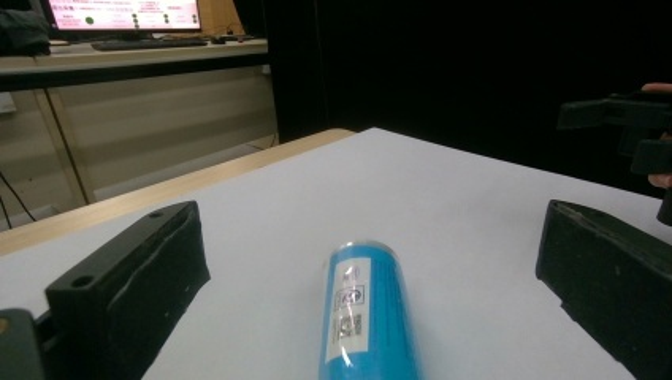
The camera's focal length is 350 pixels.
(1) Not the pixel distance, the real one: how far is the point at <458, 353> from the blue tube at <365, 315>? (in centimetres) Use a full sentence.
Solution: The Euclidean distance from the point at <458, 353> to the blue tube at <365, 315> measures 9 centimetres.
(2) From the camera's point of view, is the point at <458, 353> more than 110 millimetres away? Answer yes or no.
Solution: yes
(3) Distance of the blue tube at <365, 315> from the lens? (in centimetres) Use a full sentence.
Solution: The distance from the camera to the blue tube at <365, 315> is 19 centimetres.
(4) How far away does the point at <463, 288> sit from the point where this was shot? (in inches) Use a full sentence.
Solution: Relative to the camera, the point at <463, 288> sits at a depth of 11 inches.
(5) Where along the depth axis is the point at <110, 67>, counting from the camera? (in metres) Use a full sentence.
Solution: The point at <110, 67> lies at roughly 1.03 metres from the camera.
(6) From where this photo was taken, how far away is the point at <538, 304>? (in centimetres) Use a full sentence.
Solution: Measured from the camera, the point at <538, 304> is 28 centimetres away.
